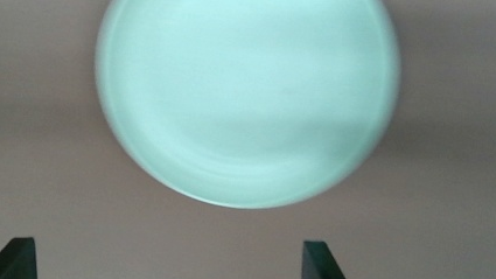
Camera frame vertical offset sign from the gripper's centerline for the green plate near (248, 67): Up
side offset from the jaws to the green plate: Right: 4.9 centimeters
estimated depth of the green plate: 36.7 centimeters
